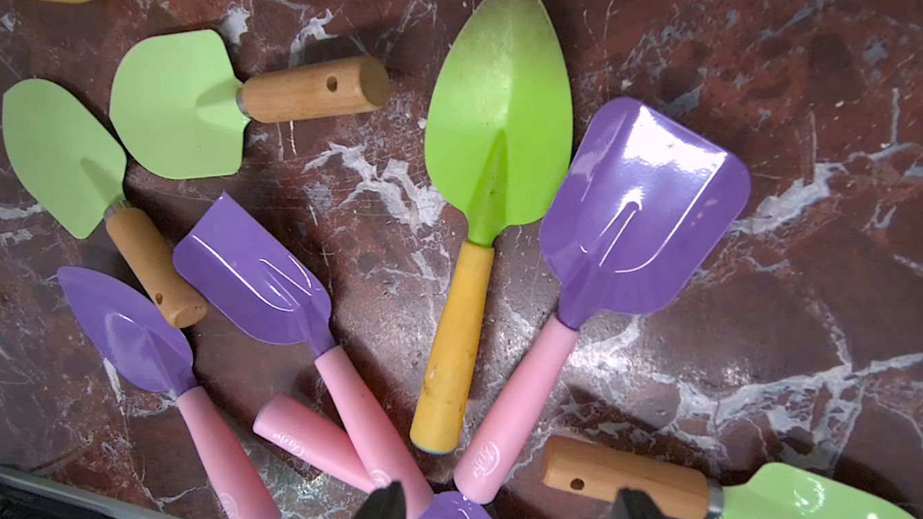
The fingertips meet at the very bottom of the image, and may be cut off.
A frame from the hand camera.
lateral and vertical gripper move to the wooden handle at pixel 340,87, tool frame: 7.5 centimeters to the left, 5.5 centimeters up.
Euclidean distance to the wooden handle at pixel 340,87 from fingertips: 17.5 centimeters.
